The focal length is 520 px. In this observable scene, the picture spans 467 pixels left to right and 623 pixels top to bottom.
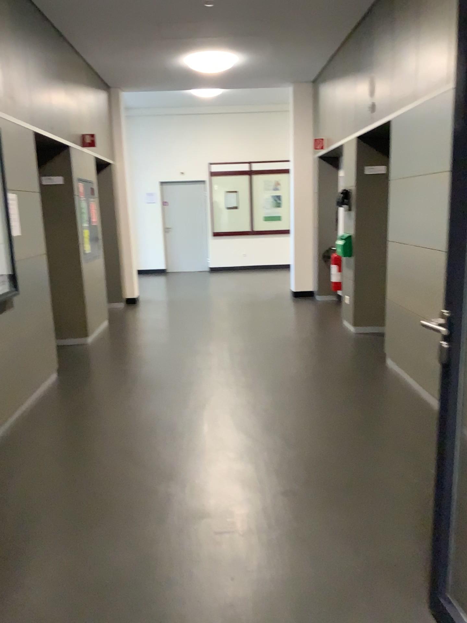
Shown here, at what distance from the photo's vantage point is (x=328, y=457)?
2.96m

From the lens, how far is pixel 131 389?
13.7ft

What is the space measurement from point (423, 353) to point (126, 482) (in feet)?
7.57

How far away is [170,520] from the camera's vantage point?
7.88ft

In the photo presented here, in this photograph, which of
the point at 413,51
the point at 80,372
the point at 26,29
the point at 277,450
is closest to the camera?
the point at 277,450

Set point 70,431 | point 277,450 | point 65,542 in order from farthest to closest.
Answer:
point 70,431 > point 277,450 > point 65,542

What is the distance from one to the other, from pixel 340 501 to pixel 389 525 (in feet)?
0.88

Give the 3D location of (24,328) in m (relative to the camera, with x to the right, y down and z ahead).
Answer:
(-1.59, 0.14, 3.91)

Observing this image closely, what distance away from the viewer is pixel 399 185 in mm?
4160

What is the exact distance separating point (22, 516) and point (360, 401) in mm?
2347

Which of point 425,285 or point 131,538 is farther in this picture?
point 425,285

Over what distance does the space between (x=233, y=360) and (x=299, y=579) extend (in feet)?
9.62

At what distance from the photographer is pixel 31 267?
13.3ft

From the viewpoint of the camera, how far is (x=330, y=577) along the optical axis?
6.61 feet

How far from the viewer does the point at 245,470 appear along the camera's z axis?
2.85 metres

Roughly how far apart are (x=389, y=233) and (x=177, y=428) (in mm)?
2433

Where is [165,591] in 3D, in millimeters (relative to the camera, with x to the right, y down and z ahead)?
(-262, 1067, 1962)

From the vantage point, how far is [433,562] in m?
1.77

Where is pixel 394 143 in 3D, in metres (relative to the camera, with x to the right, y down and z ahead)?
(1.27, -1.32, 4.13)

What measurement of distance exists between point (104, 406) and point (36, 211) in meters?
1.62

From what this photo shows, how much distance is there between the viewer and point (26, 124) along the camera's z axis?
4.16 meters

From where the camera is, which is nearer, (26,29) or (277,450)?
(277,450)

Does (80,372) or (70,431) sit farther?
(80,372)
